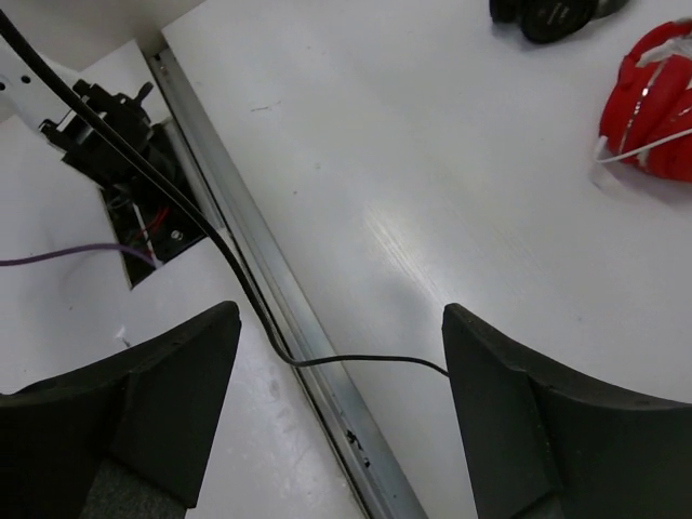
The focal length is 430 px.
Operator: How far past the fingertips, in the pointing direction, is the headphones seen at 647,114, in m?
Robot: ~0.227m
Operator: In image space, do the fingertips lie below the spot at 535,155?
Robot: Yes
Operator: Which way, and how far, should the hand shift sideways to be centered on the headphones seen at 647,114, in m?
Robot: Right: 0.240m
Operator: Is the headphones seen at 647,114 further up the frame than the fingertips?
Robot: Yes
